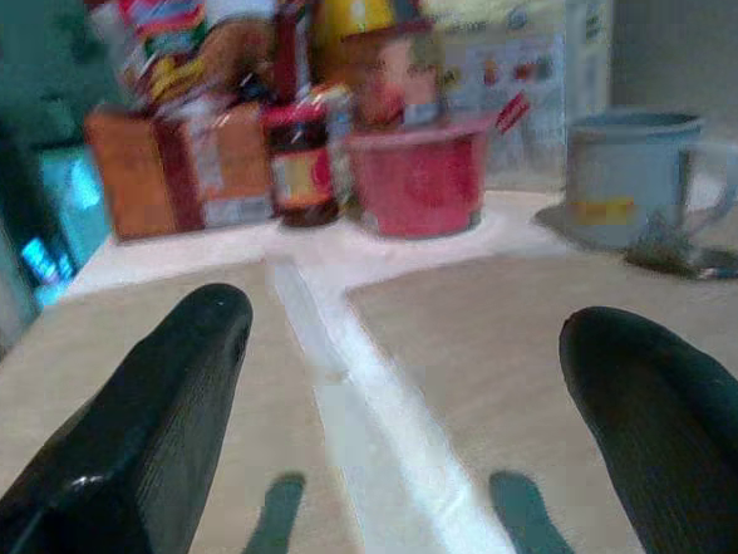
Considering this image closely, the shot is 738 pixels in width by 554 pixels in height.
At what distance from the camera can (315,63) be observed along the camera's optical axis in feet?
1.660

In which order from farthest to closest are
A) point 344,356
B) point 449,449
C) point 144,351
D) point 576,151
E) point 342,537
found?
point 576,151 > point 344,356 > point 449,449 > point 342,537 > point 144,351

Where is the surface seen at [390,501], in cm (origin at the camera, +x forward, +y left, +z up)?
(16.8, -0.7, -7.4)

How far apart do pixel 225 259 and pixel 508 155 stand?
0.280 meters

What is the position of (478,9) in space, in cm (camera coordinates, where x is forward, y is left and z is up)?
(45.1, -9.7, 23.5)

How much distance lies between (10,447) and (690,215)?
1.447 feet

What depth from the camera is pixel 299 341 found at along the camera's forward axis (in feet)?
0.912

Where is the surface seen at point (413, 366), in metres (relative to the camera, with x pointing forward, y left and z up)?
(0.242, -0.021, -0.042)

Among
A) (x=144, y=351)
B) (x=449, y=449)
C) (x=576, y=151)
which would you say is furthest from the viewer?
(x=576, y=151)

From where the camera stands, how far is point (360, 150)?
1.288ft

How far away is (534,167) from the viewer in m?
0.481

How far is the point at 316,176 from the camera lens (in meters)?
0.459

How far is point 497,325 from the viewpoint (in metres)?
0.267

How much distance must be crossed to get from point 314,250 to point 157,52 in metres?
0.228

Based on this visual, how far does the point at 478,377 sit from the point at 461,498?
6.9cm

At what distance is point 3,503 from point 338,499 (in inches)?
5.14

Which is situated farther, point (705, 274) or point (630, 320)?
point (705, 274)

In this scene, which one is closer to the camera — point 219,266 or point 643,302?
point 643,302

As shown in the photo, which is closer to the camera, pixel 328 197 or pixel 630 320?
pixel 630 320

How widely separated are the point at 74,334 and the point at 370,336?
7.52 inches

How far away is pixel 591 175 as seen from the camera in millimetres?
326

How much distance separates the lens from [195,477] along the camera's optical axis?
76mm

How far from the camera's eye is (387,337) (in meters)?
0.271
